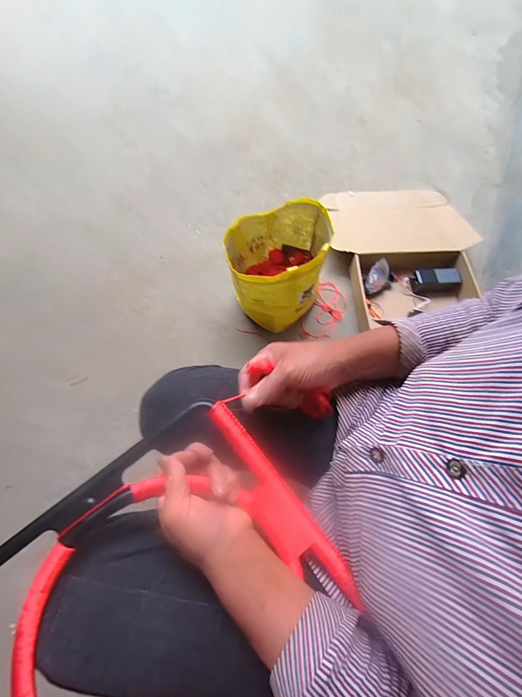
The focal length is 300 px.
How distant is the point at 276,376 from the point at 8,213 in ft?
3.234

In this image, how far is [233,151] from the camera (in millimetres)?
1103

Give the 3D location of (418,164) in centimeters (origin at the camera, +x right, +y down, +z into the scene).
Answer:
(61.7, -72.1, 118.6)

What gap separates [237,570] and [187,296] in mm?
753

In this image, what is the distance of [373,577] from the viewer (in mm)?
305

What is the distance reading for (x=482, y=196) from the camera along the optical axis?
1.051 m

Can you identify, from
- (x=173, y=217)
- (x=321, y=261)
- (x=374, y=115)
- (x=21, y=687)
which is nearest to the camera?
(x=21, y=687)

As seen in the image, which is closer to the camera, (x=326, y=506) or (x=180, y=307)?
(x=326, y=506)

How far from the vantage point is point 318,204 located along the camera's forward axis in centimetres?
72.1

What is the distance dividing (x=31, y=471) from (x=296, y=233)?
0.896 meters

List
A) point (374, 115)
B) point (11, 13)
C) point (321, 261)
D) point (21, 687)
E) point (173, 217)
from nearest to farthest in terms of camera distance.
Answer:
point (21, 687)
point (321, 261)
point (173, 217)
point (374, 115)
point (11, 13)

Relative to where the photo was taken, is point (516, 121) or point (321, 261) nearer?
point (321, 261)

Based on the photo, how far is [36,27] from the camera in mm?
1441

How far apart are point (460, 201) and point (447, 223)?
0.186 meters

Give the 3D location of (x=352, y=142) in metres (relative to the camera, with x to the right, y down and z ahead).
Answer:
(0.345, -0.781, 1.146)

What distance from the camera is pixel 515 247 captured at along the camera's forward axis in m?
0.828

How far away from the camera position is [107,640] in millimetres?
269

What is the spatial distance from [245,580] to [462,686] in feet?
0.624

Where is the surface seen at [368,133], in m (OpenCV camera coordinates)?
(0.403, -0.804, 1.131)

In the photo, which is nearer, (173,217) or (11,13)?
(173,217)

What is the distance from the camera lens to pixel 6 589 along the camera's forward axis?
0.653 meters

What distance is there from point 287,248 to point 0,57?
5.650 feet

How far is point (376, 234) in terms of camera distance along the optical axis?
1.089m
